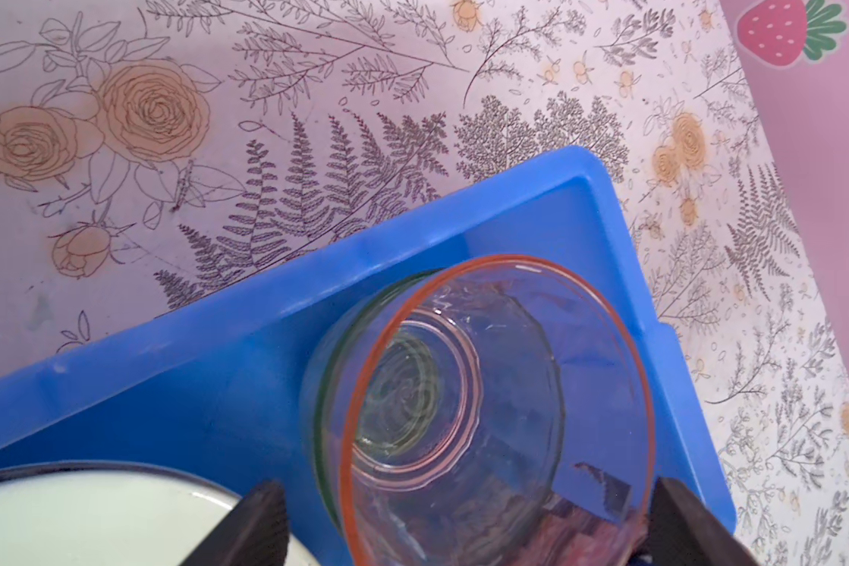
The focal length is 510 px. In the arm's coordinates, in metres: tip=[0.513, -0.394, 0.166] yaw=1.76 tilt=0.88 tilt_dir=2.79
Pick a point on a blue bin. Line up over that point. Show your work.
Blue bin: at (182, 392)
Spot straight below the gripper: (283, 425)
Error right in the picture ≈ -0.039 m
Error up in the picture ≈ 0.014 m
Picture right, in the arm's axes = (cos(yaw), sin(yaw)) = (cos(1.76), sin(1.76)) = (-0.188, 0.982)
Picture up, in the arm's axes = (-sin(yaw), cos(yaw)) = (-0.982, -0.188)
Move = error right * picture right + error up * picture up = -0.039 * (-0.188, 0.982) + 0.014 * (-0.982, -0.188) = (-0.006, -0.041) m
New position = tip + move = (0.513, -0.394) + (-0.006, -0.041) = (0.507, -0.435) m
Distance to move = sqrt((-0.006)^2 + (-0.041)^2) = 0.041 m
Lined up already (within 0.02 m)? 0.041 >= 0.02, so no
